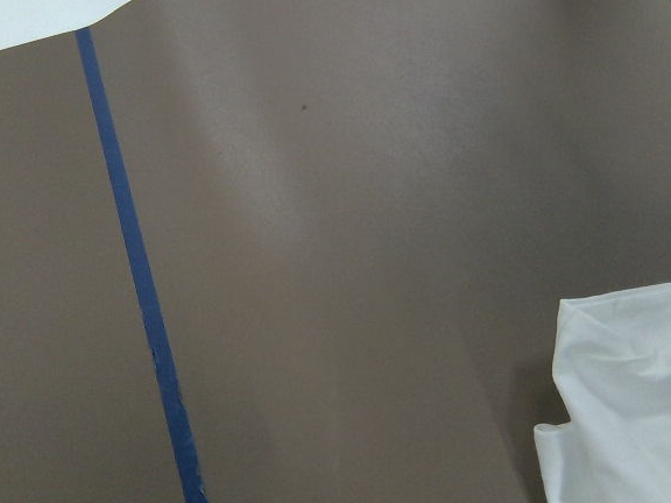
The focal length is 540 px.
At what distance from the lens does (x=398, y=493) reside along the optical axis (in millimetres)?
256

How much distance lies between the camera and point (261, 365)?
0.279 metres

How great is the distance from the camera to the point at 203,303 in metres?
0.292

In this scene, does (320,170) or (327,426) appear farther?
(320,170)

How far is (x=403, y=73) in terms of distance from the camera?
0.355 m

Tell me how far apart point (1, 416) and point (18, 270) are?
3.09 inches

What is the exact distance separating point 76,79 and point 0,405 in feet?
0.677

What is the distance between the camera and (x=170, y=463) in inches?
10.23

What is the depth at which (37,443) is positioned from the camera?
264 mm

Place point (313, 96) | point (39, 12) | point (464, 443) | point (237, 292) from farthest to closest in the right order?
point (39, 12) > point (313, 96) > point (237, 292) > point (464, 443)

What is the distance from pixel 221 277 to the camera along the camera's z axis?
297 millimetres

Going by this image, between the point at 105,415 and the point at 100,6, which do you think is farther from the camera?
the point at 100,6

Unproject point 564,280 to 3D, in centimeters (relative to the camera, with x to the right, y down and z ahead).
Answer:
(12.5, 1.6, 29.8)

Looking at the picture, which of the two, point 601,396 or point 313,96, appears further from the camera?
point 313,96

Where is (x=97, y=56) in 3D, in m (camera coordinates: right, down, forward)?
(-0.159, -0.130, 0.358)

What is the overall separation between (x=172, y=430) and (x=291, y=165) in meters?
0.161

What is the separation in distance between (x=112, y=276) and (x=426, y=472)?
0.194 metres

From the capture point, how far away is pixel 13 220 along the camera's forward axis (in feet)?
1.021

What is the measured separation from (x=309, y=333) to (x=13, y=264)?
17.1cm

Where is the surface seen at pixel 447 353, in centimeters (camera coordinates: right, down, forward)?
(5.8, 5.3, 28.2)

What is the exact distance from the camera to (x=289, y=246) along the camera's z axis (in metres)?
0.305

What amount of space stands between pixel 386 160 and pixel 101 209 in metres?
0.170

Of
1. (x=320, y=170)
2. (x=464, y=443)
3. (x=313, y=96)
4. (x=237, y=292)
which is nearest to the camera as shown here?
(x=464, y=443)
